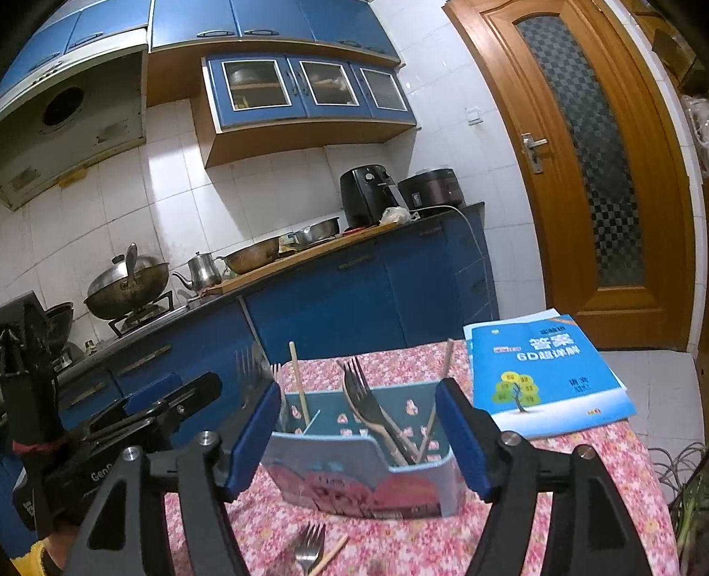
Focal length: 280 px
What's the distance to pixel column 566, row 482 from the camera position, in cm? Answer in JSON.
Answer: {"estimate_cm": 5.0}
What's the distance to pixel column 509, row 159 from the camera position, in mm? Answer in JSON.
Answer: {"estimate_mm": 1111}
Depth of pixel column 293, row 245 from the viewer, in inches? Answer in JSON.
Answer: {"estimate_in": 44.6}
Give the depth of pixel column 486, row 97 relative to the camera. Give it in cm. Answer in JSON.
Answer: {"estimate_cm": 104.0}
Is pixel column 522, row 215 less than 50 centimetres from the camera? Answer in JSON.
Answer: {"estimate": false}
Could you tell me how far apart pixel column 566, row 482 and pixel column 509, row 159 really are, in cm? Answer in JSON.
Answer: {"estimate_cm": 143.1}
